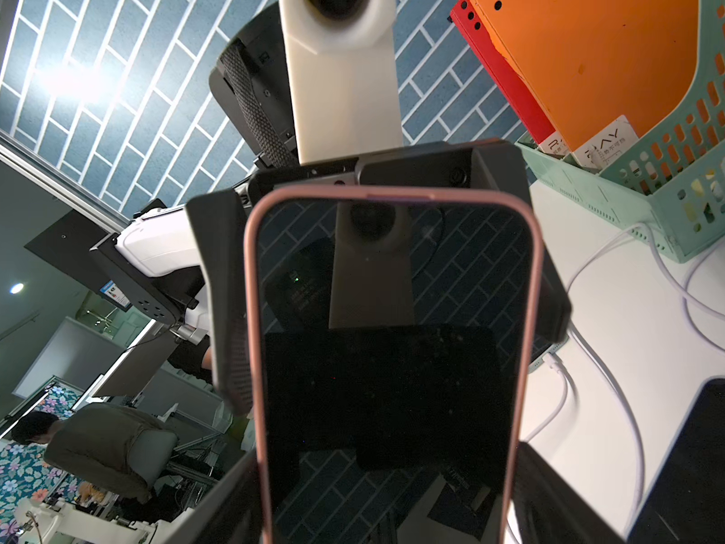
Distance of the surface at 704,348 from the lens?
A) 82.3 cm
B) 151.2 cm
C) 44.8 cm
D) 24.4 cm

D)

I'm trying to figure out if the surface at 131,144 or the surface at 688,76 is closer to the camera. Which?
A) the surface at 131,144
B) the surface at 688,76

B)

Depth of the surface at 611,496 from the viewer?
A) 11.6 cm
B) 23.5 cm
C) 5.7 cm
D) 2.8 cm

B)

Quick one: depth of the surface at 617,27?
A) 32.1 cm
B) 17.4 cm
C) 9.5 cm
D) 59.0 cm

A)

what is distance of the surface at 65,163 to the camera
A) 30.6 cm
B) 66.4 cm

B)

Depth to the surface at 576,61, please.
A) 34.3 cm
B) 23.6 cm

A)

